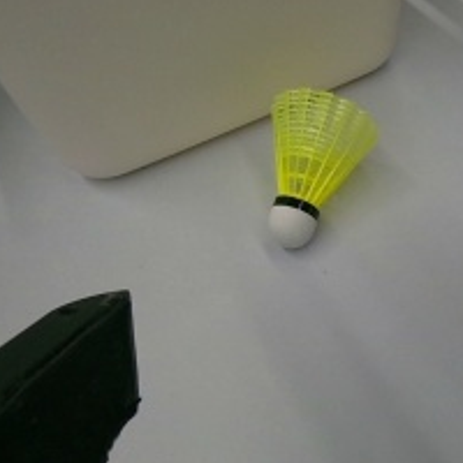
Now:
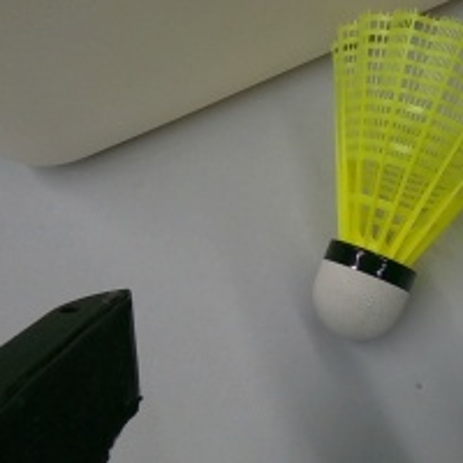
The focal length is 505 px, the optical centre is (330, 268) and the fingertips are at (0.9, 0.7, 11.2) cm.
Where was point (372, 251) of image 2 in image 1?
[296, 197]
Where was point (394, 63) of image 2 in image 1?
[301, 110]
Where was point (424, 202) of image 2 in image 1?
[320, 174]
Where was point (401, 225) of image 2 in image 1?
[310, 184]
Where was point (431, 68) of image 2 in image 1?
[318, 112]
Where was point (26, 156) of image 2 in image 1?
[90, 166]
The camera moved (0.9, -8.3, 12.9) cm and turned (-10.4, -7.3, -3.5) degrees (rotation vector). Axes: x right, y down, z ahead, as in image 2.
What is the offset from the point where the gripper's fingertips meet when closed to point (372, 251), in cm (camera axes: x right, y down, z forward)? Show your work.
In image 1: (296, 197)
Lens distortion: small
Corrected for the turn = (296, 197) rotated by (10.4, 7.3, 3.5) degrees = (368, 100)
Disparity in y = 100 − 251 = -151 px
Pixels from centre = 100 − 268 = -168 px
Depth = (focal length × move down − pixels from centre × move ahead) ÷ disparity = (505 × (-8.3) − (-168) × 12.9) ÷ (-151) = (-4191.5 − (-2167.2)) ÷ (-151) = -2024.3 ÷ (-151) = 13.4 cm
Right of the camera = (x − centre x) × depth ÷ focal length = (372 − 330) × 13.4 ÷ 505 = 1.1 cm
Down from the camera = (y − centre y) × depth ÷ focal length = (251 − 268) × 13.4 ÷ 505 = -0.5 cm
Offset = (right, down, depth) − fingertips = (1.1, -0.5, 13.4) − (0.9, 0.7, 11.2) = (0.2, -1.2, 2.2) cm
If I closed now, would that point be between the fingertips? no
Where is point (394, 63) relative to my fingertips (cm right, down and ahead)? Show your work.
In image 1: (301, 110)
Lens distortion: small
Corrected for the turn = (301, 110) rotated by (10.4, 7.3, 3.5) degrees = (379, 2)
Disparity in y = 2 − 63 = -61 px
Pixels from centre = 2 − 268 = -266 px
Depth = (focal length × move down − pixels from centre × move ahead) ÷ disparity = (505 × (-8.3) − (-266) × 12.9) ÷ (-61) = (-4191.5 − (-3431.4)) ÷ (-61) = -760.1 ÷ (-61) = 12.5 cm
Right of the camera = (x − centre x) × depth ÷ focal length = (394 − 330) × 12.5 ÷ 505 = 1.6 cm
Down from the camera = (y − centre y) × depth ÷ focal length = (63 − 268) × 12.5 ÷ 505 = -5.1 cm
Offset = (right, down, depth) − fingertips = (1.6, -5.1, 12.5) − (0.9, 0.7, 11.2) = (0.7, -5.8, 1.3) cm
If I closed now, would that point be between the fingertips? no
